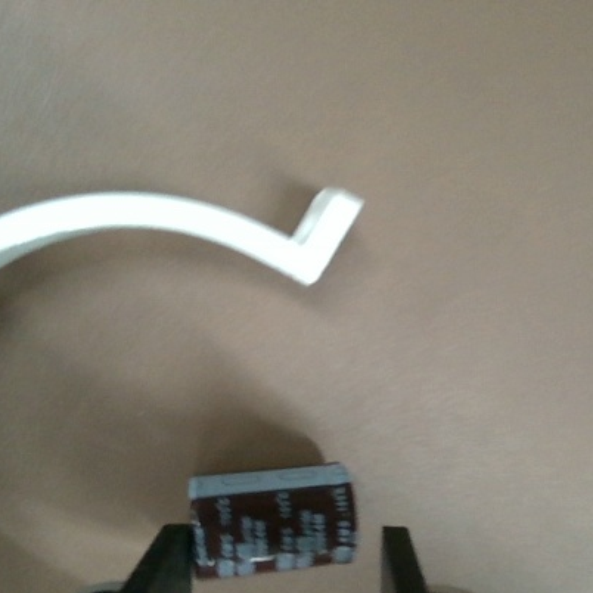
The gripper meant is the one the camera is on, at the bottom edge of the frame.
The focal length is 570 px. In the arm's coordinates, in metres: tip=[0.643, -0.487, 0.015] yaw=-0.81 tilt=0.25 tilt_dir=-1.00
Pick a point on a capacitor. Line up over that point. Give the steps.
Capacitor: pixel (273, 522)
Where the gripper would land: (275, 552)
Gap right in the image ≈ -0.005 m
Gap up in the image ≈ 0.023 m
Image right, in the arm's axes = (cos(yaw), sin(yaw)) = (cos(-0.81), sin(-0.81)) = (0.689, -0.724)
Image up, in the arm's axes = (-sin(yaw), cos(yaw)) = (0.724, 0.689)
Move = gap right × image right + gap up × image up = -0.005 × (0.689, -0.724) + 0.023 × (0.724, 0.689) = (0.013, 0.019) m
Target = tip + move = (0.643, -0.487) + (0.013, 0.019) = (0.656, -0.468) m
Distance to move = √(0.013² + 0.019²) = 0.023 m
Lined up before the move (within 0.02 m)? 0.023 ≥ 0.02, so no
